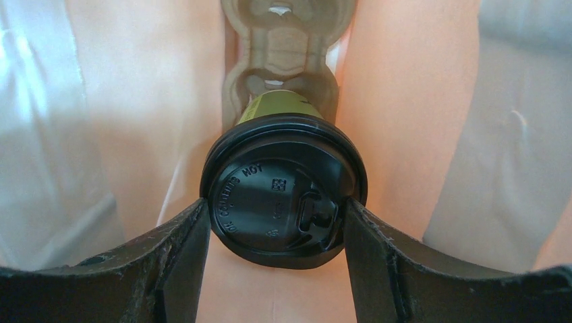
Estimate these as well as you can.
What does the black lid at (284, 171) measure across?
about 81 mm
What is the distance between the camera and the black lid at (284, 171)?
about 134 mm
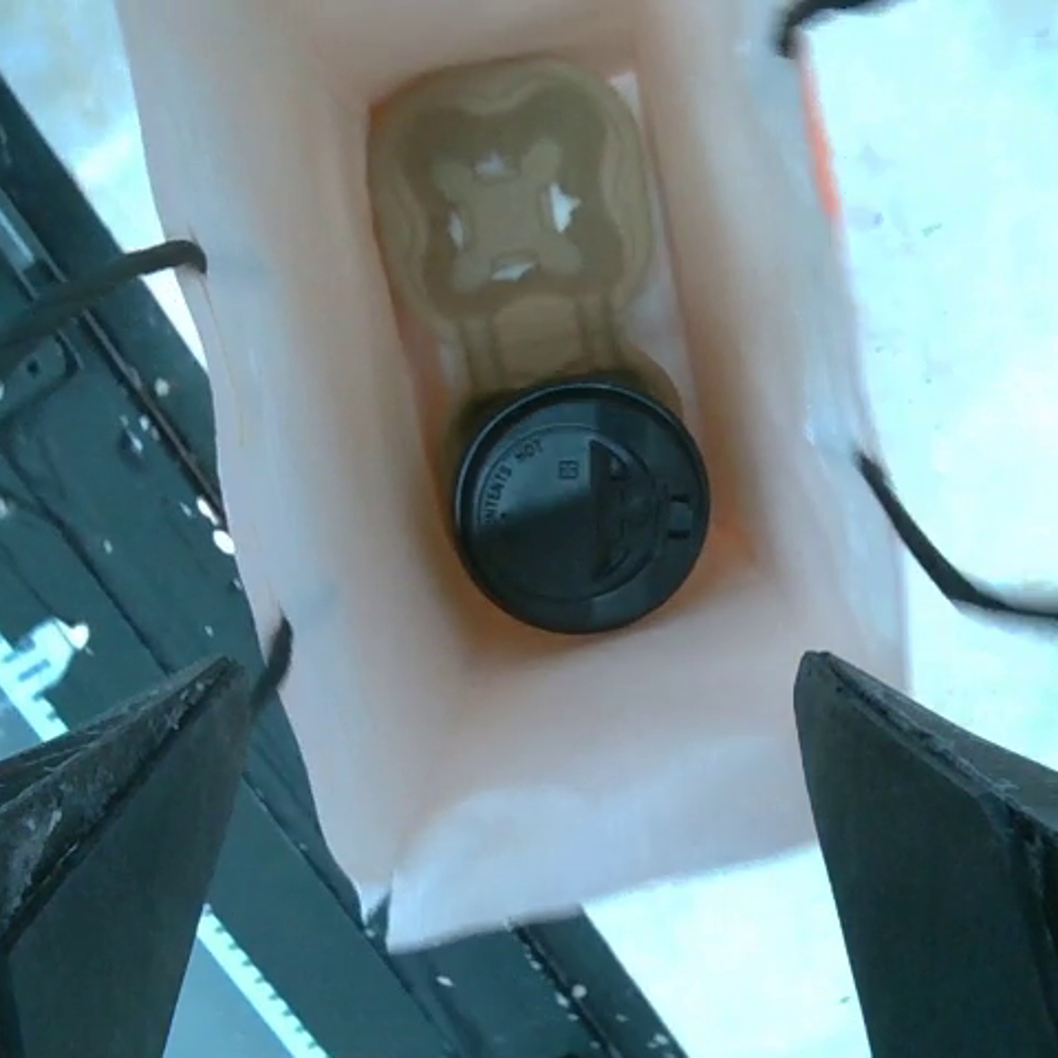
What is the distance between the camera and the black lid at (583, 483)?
about 321 mm
